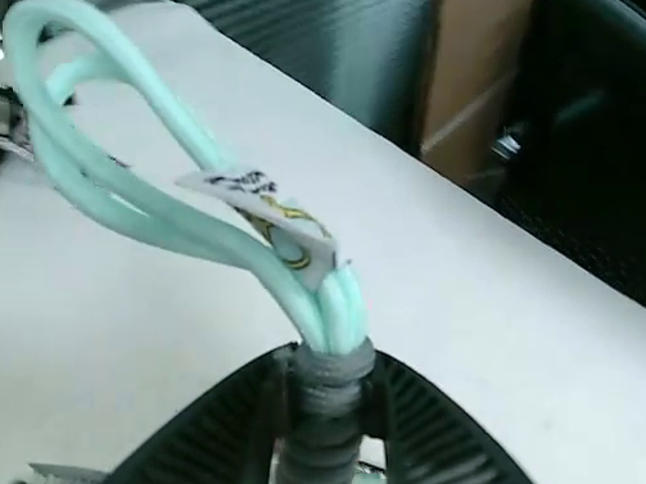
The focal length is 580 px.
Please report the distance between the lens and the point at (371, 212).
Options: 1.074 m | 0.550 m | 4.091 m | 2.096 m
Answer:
0.550 m
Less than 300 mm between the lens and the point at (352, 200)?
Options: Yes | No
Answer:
No
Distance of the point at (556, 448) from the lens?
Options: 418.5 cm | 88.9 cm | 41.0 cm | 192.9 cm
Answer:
41.0 cm
